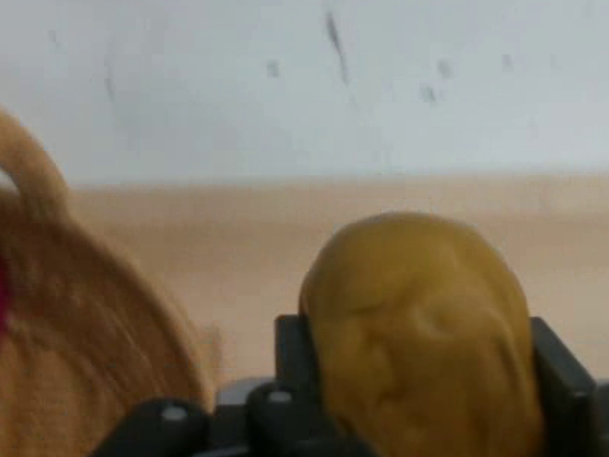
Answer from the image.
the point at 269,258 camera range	16.5 in
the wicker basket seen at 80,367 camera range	14.9 in
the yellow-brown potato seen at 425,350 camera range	6.0 in
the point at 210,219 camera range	16.7 in
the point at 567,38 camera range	17.7 in
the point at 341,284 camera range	6.5 in
